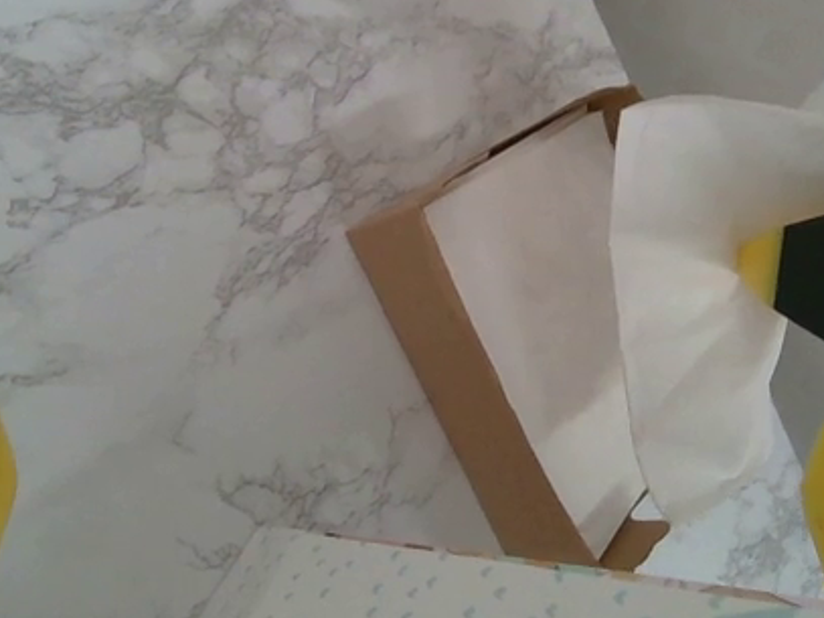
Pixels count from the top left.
The approach depth from the fingertips to the cardboard box located at (393, 244) is about 10 in.
